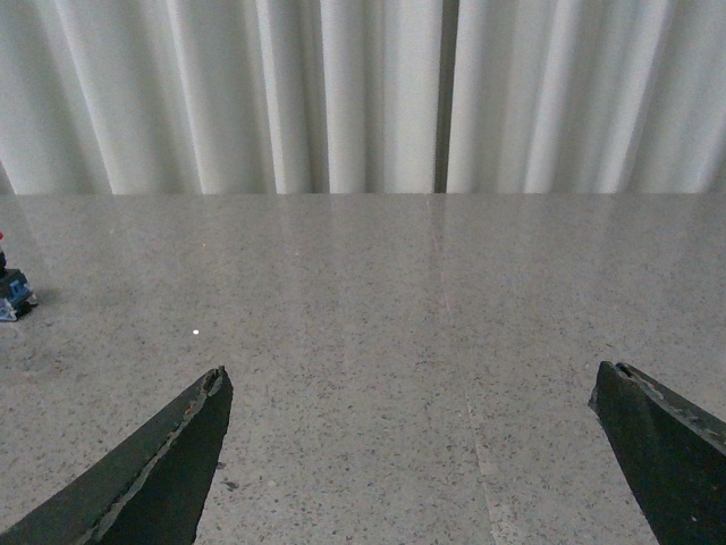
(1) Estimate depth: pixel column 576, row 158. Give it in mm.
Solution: about 679 mm
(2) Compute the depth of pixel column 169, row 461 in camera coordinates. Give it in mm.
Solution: about 73 mm
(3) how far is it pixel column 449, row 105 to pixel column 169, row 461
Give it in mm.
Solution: about 647 mm
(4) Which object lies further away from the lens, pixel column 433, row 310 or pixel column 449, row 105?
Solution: pixel column 449, row 105
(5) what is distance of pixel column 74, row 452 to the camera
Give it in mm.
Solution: about 282 mm
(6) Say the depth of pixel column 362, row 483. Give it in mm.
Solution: about 262 mm
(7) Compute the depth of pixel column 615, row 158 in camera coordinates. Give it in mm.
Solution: about 664 mm
